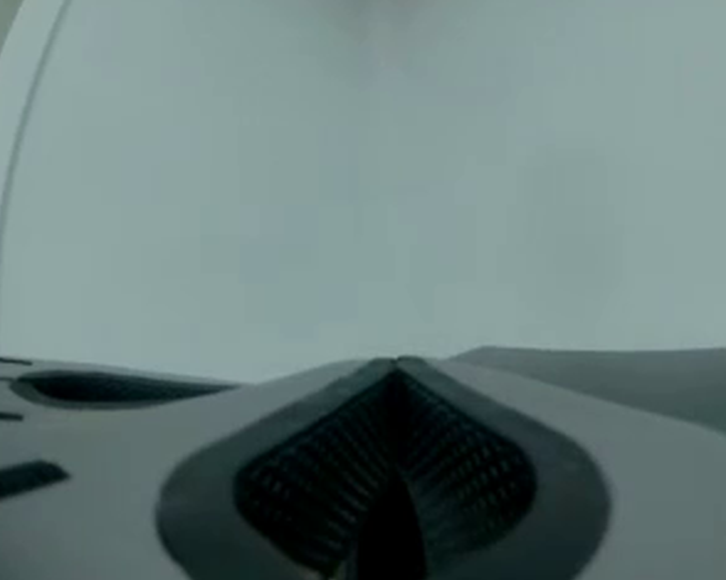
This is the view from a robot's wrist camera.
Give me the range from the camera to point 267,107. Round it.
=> 98 cm.
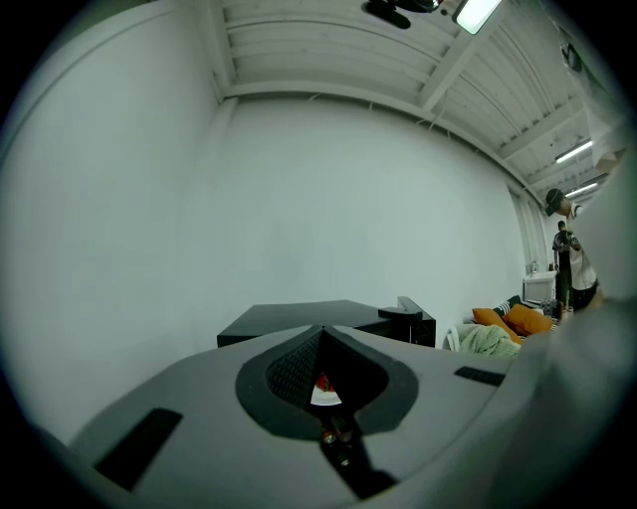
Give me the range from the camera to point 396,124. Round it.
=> 111 cm.
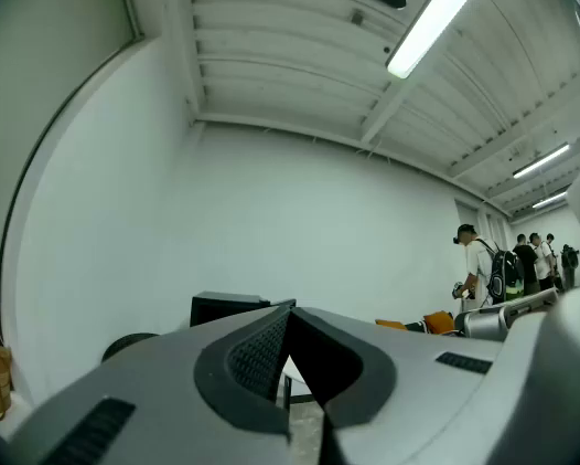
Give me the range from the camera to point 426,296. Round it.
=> 166 cm.
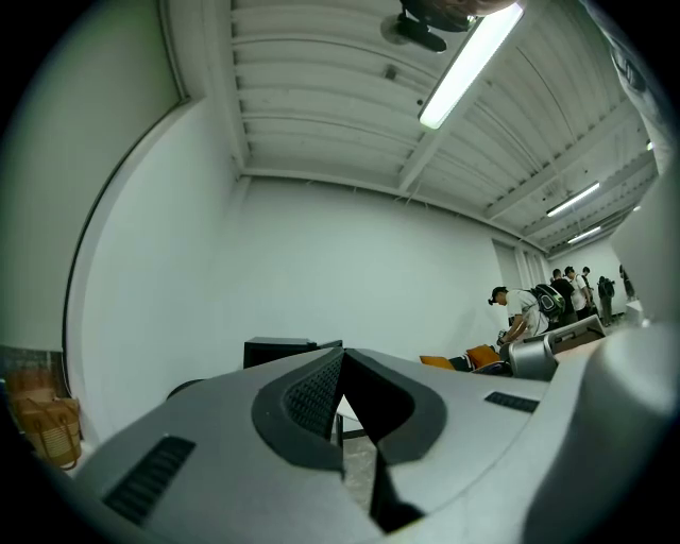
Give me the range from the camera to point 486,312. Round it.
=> 183 cm.
